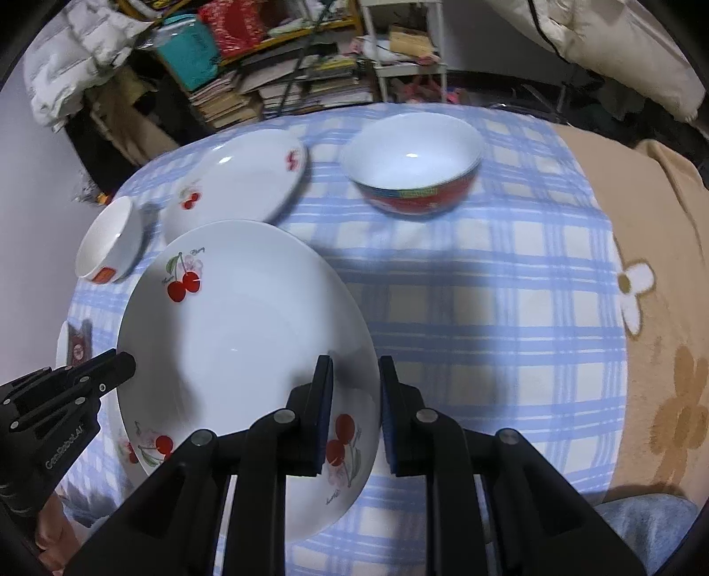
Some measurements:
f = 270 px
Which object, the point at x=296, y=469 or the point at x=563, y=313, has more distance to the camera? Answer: The point at x=563, y=313.
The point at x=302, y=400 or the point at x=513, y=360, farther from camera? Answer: The point at x=513, y=360.
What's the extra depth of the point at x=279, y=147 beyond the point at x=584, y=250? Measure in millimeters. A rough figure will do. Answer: 110 mm.
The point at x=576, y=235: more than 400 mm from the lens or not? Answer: Nope.
